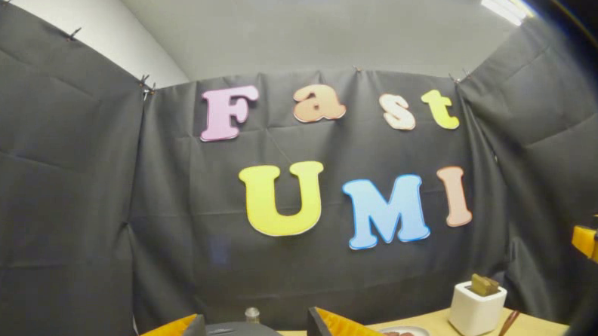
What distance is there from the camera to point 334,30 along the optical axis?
2.213 metres

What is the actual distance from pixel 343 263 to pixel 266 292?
337mm

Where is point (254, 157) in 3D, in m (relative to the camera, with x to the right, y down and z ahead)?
(-0.194, -0.053, 1.053)

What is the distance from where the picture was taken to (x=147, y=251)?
2.755 ft

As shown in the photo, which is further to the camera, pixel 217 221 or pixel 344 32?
pixel 344 32

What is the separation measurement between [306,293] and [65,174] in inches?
43.27

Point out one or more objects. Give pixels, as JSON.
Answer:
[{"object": "holder", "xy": [476, 307]}]

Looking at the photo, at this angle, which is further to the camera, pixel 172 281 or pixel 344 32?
pixel 344 32

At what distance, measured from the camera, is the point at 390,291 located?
846 mm

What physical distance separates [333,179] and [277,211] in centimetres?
28.2

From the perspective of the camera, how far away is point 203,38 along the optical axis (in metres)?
2.280

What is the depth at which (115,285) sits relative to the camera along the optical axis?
664 mm

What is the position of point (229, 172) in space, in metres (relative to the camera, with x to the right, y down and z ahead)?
(-0.303, 0.022, 1.019)

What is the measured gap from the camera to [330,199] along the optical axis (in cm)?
99.0

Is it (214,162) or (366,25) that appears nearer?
(214,162)

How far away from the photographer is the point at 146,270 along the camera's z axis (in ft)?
2.641

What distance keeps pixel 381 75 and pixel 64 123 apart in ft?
5.355

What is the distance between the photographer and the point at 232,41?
2402 millimetres
